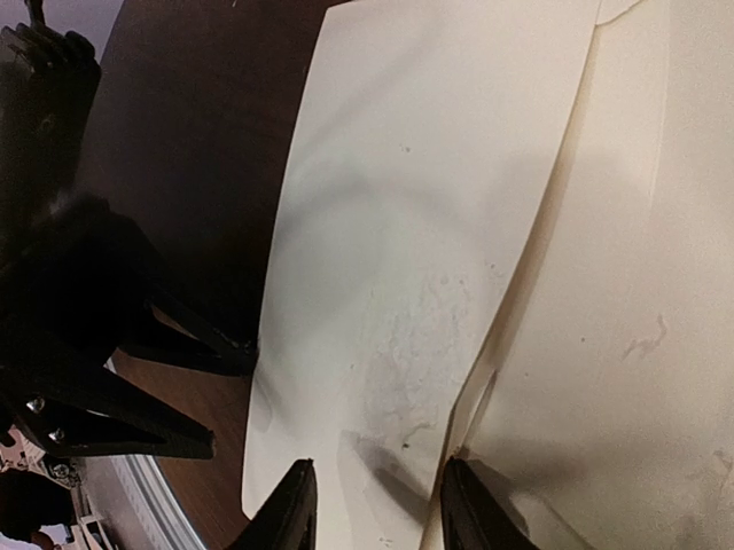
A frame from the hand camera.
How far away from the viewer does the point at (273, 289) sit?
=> 134 mm
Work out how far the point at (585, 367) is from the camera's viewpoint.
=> 74 mm
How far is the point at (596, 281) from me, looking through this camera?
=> 73 mm
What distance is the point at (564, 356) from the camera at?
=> 77 mm
